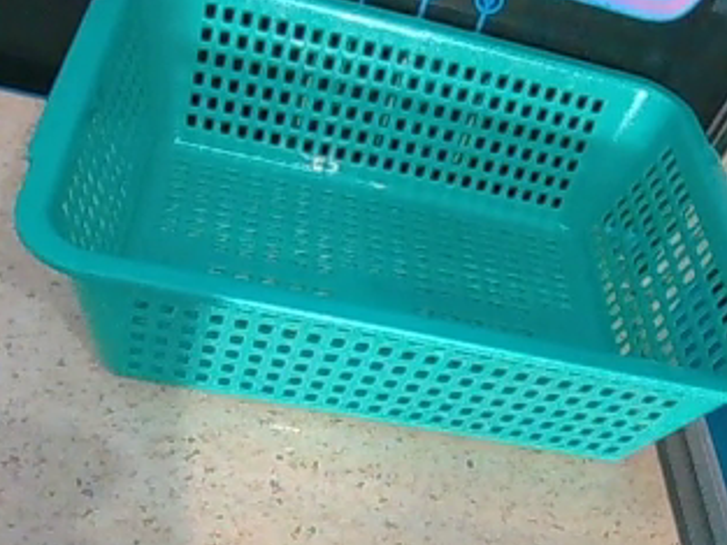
depth at the spot at pixel (567,462) - 47.5 cm
estimated depth of the spot at pixel (382,131) - 57.9 cm
camera-to-spot at pixel (110,281) distance - 33.8 cm
camera-to-spot at pixel (433,483) distance - 44.1 cm
3D distance between the spot at pixel (110,281) and the spot at pixel (433,483) - 19.3 cm
viewer distance to the spot at pixel (377,89) - 56.3 cm
which farther the spot at pixel (651,33) vs the spot at pixel (147,516) - the spot at pixel (651,33)
the spot at pixel (147,516) to the spot at pixel (382,131) straight line - 29.2 cm
